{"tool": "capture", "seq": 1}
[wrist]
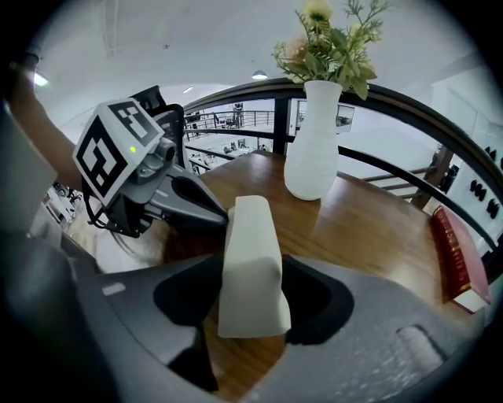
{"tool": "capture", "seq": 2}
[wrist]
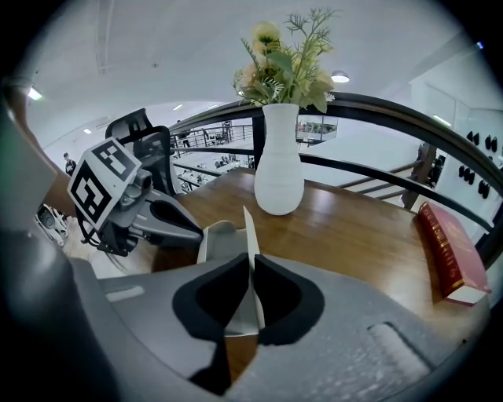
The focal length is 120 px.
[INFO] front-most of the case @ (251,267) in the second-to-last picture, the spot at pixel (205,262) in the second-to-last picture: the spot at pixel (205,262) in the second-to-last picture
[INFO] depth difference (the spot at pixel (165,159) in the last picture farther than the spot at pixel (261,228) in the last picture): 40 centimetres
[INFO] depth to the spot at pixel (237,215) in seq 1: 14 centimetres
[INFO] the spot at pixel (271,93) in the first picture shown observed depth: 38 centimetres
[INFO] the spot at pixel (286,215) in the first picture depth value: 20 centimetres
